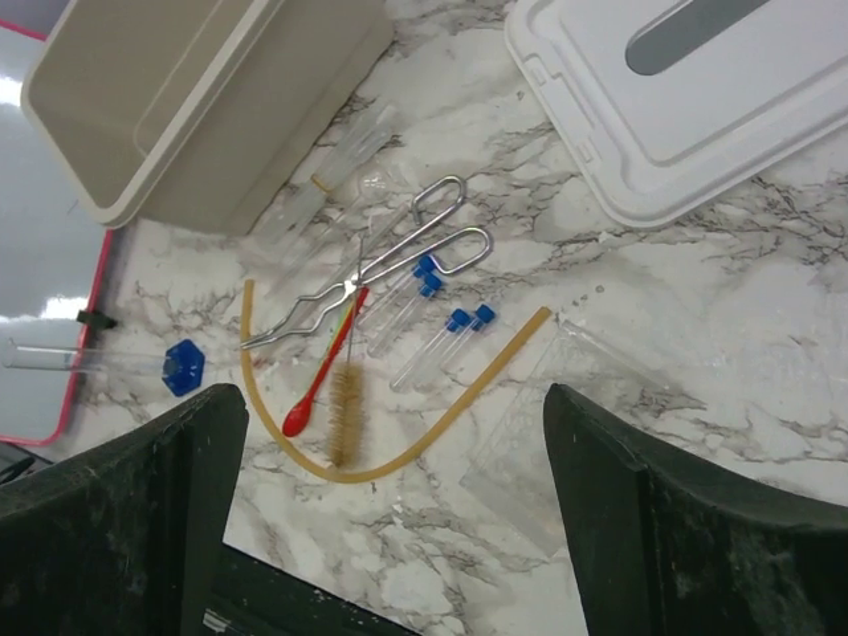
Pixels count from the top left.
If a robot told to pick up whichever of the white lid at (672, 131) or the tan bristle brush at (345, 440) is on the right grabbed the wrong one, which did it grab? the tan bristle brush
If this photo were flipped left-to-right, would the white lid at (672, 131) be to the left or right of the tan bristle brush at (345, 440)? left
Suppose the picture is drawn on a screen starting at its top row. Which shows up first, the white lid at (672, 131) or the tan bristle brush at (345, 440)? the white lid
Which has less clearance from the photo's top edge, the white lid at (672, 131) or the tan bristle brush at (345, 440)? the white lid
